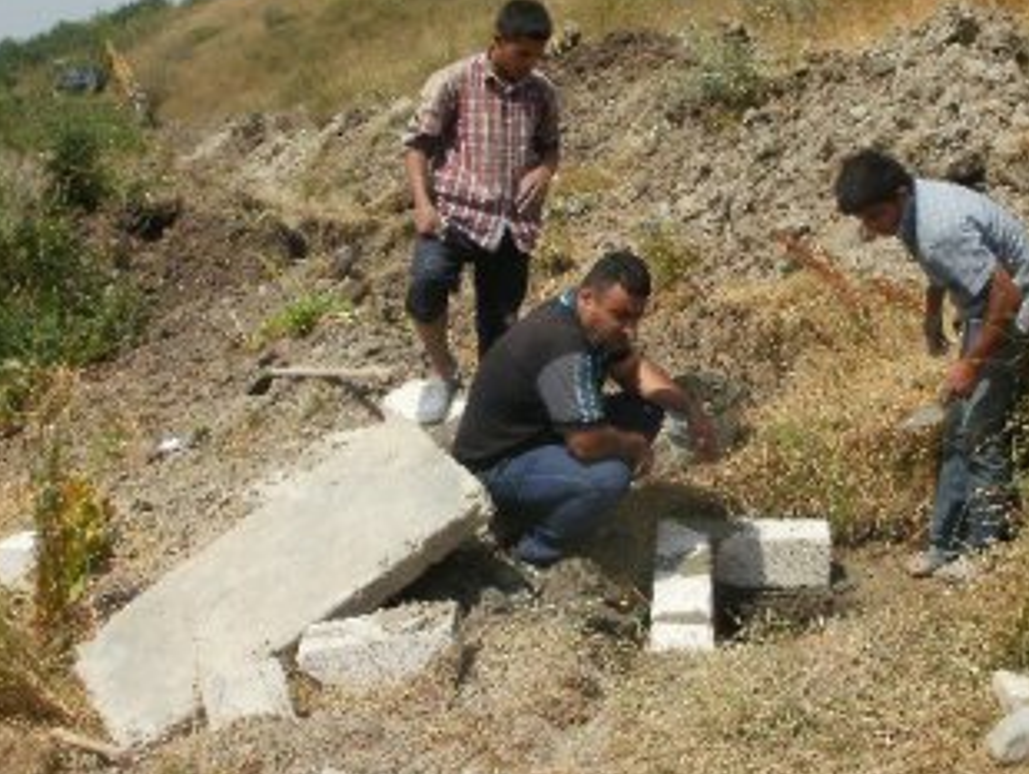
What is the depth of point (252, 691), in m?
4.078
